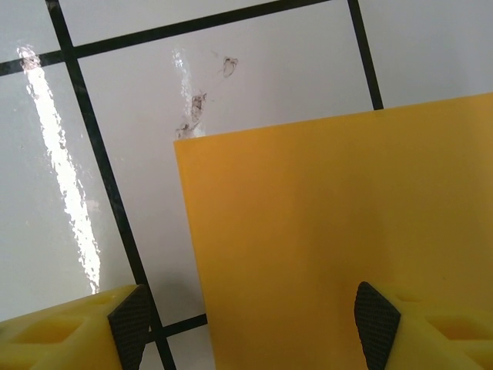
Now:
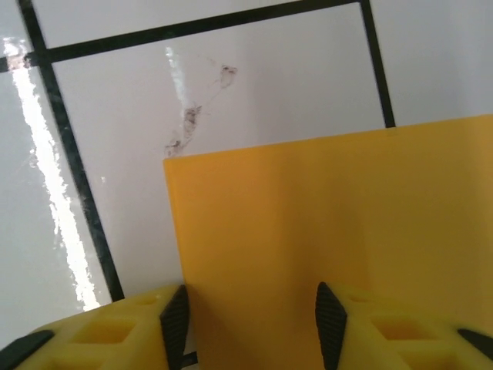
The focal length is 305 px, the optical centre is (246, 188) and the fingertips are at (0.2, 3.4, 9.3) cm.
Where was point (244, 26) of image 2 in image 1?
[244, 22]
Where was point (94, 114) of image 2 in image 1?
[113, 102]
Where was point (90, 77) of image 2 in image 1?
[110, 70]
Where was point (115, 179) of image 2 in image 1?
[131, 159]
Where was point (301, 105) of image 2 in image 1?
[297, 91]
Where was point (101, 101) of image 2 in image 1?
[119, 91]
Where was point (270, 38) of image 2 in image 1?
[267, 31]
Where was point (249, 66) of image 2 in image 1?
[249, 57]
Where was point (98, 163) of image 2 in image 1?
[118, 145]
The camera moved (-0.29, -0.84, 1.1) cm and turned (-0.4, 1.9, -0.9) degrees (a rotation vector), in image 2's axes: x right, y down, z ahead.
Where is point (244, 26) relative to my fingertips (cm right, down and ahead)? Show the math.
In image 1: (244, 22)
Lens distortion: small
Corrected for the turn = (244, 22) rotated by (0.4, -1.9, 0.9) degrees = (236, 19)
Disparity in x = 236 − 244 = -8 px, too small to triangulate
Depth ≈ 9.3 cm
Right of the camera = (x − centre x) × depth / focal length = (244 − 246) × 9.3 / 305 = -0.1 cm
Down from the camera = (y − centre y) × depth / focal length = (26 − 188) × 9.3 / 305 = -4.9 cm
From the fingertips = (right, down, depth) − fingertips = (-0.1, -4.9, 9.3) − (0.2, 3.4, 9.3) = (-0.3, -8.3, 0.0) cm
Is that point where the fingertips would close? no
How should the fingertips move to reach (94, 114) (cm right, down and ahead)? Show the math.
In image 1: (113, 102)
Lens distortion: small
Corrected for the turn = (113, 102) rotated by (0.4, -1.9, 0.9) degrees = (102, 96)
Disparity in y = 96 − 114 = -18 px
Pixels from centre = 96 − 188 = -92 px
Depth = (focal length × move down − pixels from centre × move ahead) / disparity = (305 × (-0.84) − (-92) × 1.1) / (-18) = (-256.2 − (-101.2)) / (-18) = -155 / (-18) = 8.6 cm
Right of the camera = (x − centre x) × depth / focal length = (94 − 246) × 8.6 / 305 = -4.3 cm
Down from the camera = (y − centre y) × depth / focal length = (114 − 188) × 8.6 / 305 = -2.1 cm
From the fingertips = (right, down, depth) − fingertips = (-4.3, -2.1, 8.6) − (0.2, 3.4, 9.3) = (-4.5, -5.5, -0.7) cm
Is that point where the fingertips would close? no
